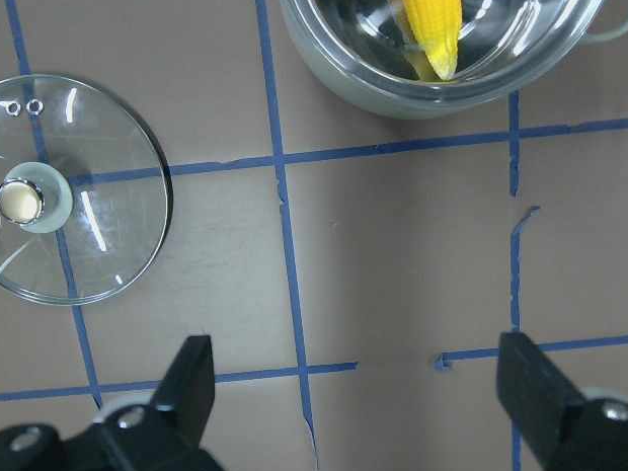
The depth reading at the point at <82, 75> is 47.1 centimeters.
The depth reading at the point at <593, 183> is 48.5 centimeters.
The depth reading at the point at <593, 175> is 48.3 centimeters.
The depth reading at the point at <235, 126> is 47.9 centimeters.
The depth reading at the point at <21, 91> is 47.5 centimeters.
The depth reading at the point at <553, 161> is 48.1 centimeters.
